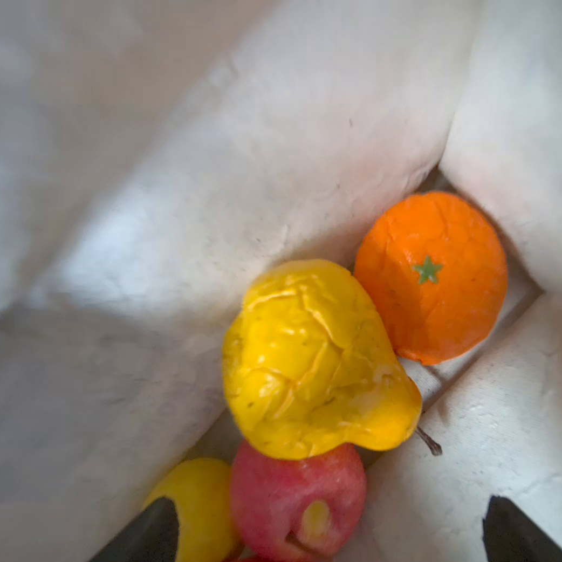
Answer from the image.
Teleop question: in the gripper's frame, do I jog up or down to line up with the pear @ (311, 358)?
up

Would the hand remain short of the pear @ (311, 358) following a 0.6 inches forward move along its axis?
yes

